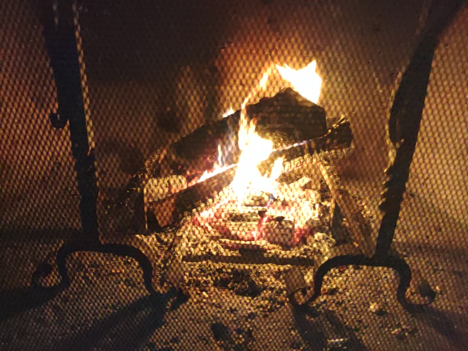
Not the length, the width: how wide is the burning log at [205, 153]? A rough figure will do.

12 cm.

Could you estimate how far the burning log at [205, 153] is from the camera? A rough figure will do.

88 cm.

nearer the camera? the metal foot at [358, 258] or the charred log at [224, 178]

The metal foot.

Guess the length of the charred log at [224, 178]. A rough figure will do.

37 cm.

